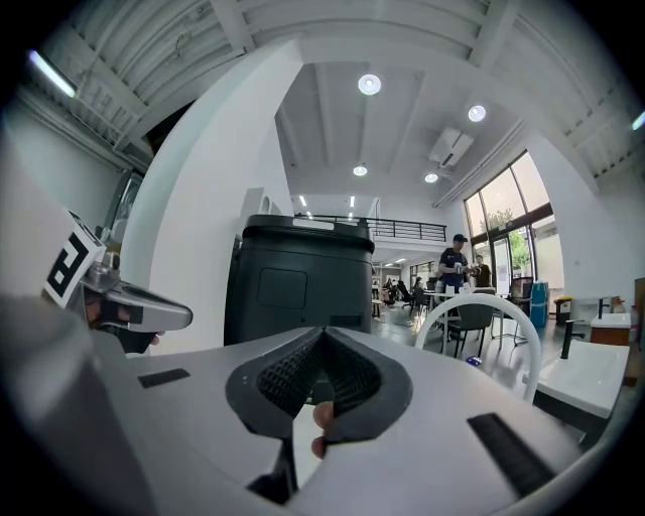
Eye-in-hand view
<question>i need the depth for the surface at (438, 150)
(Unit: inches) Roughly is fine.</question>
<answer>Its depth is about 144 in.</answer>
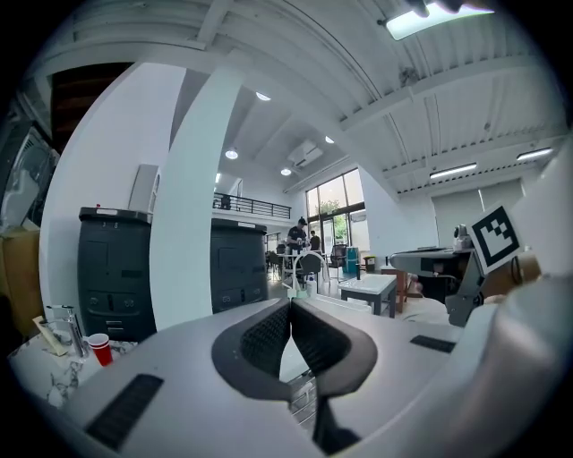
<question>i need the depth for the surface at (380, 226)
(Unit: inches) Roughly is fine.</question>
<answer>Its depth is about 172 in.</answer>
